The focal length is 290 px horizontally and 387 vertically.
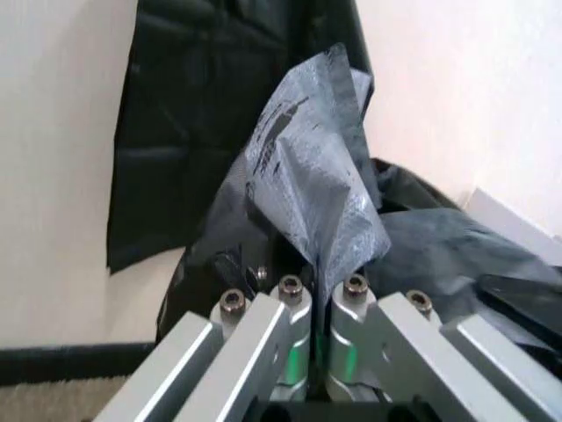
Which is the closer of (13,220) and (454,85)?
(13,220)

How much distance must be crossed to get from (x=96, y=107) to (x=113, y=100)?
0.059ft

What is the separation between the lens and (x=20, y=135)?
0.910 ft

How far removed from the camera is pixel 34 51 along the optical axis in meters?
0.260

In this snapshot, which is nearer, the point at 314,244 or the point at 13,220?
the point at 314,244

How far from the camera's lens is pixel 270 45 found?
0.320 m

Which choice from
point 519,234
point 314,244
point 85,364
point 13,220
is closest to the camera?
point 314,244

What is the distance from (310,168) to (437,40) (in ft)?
1.506

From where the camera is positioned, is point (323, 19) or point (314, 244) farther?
point (323, 19)

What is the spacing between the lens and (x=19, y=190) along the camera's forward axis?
0.962 feet

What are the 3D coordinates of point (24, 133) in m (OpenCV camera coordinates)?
(-0.250, -0.058, 0.278)

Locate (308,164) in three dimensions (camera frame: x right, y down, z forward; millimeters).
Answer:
(11, -13, 105)

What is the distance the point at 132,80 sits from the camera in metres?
0.264

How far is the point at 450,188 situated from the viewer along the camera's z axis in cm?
61.6

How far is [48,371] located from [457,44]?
724 millimetres

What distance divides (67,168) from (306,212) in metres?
0.311

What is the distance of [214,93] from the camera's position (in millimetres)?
307

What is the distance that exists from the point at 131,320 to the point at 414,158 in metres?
0.513

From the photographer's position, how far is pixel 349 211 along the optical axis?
10.3cm

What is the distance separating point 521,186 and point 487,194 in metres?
0.155

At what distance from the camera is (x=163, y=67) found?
270 mm

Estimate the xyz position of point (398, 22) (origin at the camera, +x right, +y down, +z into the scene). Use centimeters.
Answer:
(16.9, -20.2, 40.5)

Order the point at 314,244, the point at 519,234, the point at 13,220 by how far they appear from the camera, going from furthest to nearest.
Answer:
1. the point at 519,234
2. the point at 13,220
3. the point at 314,244
